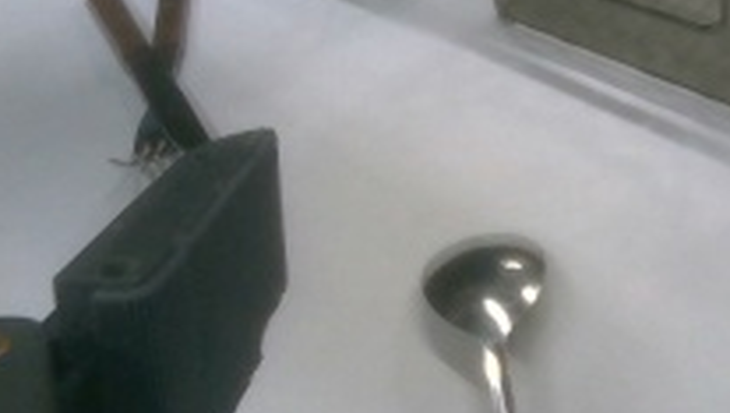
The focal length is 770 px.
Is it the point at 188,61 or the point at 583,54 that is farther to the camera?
the point at 188,61

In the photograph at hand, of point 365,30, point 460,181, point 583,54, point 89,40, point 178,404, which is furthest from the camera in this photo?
point 89,40

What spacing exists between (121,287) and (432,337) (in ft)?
0.55

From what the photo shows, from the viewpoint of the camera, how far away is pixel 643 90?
0.907 ft

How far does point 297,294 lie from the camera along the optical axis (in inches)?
10.01

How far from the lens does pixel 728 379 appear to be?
7.62 inches

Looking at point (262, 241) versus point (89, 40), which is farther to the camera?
point (89, 40)

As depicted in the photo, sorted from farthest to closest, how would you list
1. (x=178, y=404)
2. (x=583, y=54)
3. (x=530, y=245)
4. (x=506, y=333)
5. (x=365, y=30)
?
(x=365, y=30), (x=583, y=54), (x=530, y=245), (x=506, y=333), (x=178, y=404)

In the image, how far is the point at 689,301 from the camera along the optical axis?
21.2cm

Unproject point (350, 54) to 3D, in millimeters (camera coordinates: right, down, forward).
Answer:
(-6, -68, 343)

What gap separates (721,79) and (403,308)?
13.4 cm

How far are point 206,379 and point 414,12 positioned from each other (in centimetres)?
29.8

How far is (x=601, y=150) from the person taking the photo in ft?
0.86

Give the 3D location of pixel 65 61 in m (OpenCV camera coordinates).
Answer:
(-0.148, -0.073, 0.402)

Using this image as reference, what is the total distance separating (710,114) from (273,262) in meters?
0.21

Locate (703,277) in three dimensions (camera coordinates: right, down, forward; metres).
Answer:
(0.099, 0.021, 0.216)

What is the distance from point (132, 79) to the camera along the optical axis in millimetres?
371

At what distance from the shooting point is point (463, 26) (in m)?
0.34

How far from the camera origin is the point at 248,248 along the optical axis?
3.43 inches

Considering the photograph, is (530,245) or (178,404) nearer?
(178,404)

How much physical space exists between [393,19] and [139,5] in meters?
0.15

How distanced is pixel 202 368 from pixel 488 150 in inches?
8.30

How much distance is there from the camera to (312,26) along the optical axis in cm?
36.9
